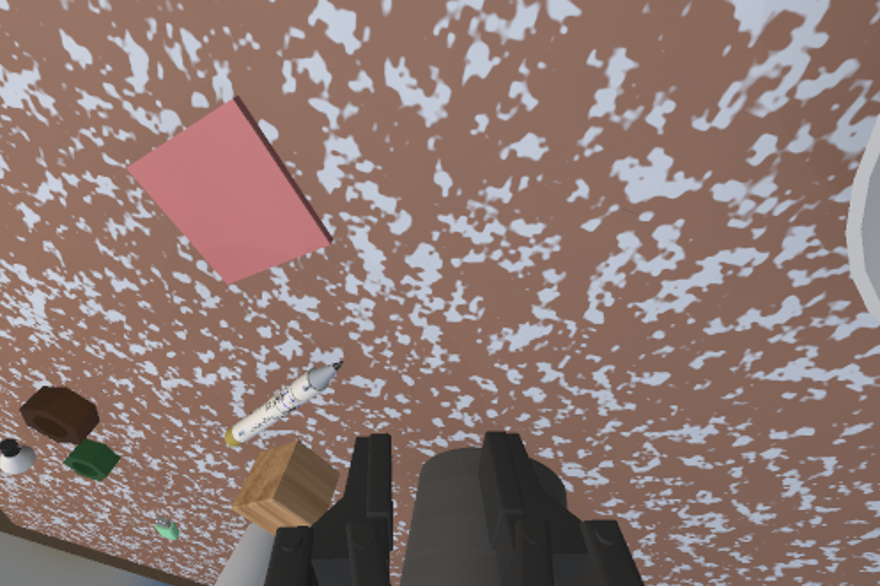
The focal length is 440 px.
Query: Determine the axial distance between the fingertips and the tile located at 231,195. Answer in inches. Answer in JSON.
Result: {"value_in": 3.7}
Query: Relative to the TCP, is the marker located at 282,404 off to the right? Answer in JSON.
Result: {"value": false}
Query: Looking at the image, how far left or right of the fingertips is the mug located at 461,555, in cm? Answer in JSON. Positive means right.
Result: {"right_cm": 2.0}
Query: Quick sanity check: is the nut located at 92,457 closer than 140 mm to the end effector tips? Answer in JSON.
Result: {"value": false}
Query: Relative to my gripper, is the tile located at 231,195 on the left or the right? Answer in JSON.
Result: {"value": "left"}
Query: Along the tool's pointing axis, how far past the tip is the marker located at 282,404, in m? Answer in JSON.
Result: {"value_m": 0.089}
